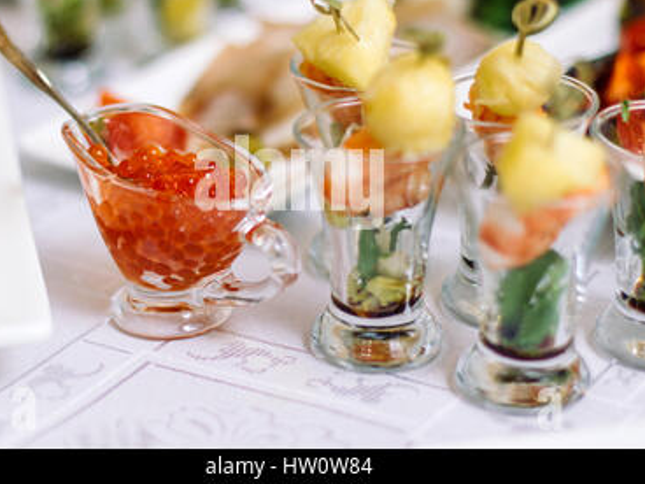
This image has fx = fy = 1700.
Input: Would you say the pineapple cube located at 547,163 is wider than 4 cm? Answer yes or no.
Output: no
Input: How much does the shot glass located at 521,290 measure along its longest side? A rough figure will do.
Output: 8 cm, roughly.
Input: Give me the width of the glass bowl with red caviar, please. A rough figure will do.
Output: About 6 cm, judging by the image.
